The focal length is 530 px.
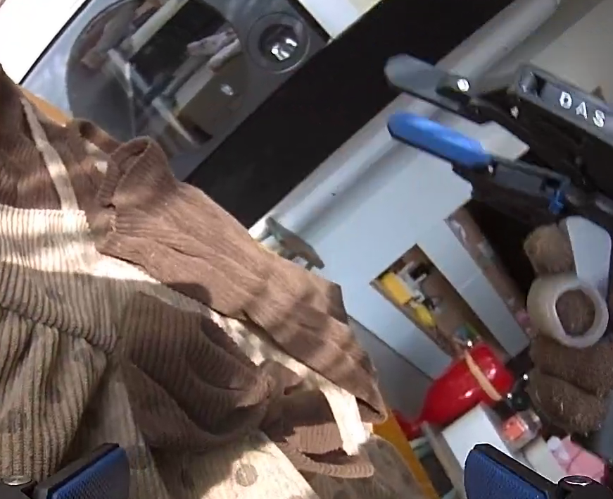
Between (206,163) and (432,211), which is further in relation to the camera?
(432,211)

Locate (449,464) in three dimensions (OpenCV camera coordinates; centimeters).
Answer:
(47.8, 69.7, 159.1)

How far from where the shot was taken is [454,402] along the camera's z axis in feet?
6.42

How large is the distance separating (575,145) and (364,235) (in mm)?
2383

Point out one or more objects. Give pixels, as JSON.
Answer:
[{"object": "brown knit glove", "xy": [576, 377]}]

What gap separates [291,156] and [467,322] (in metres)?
2.27

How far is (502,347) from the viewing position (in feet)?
12.39

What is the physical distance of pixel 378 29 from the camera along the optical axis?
5.113 feet

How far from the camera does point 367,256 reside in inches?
105.61

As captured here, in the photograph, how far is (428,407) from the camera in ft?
6.67

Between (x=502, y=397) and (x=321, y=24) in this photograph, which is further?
(x=502, y=397)

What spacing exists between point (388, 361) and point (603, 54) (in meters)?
2.11

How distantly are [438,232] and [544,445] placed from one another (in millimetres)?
1298

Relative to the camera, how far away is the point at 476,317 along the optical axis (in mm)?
3504

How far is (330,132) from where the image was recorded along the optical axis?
1740 millimetres

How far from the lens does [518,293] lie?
3.41 meters

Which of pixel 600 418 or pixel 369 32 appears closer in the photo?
pixel 600 418

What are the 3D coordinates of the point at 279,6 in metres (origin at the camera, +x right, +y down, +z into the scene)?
(-0.073, -0.703, 1.409)
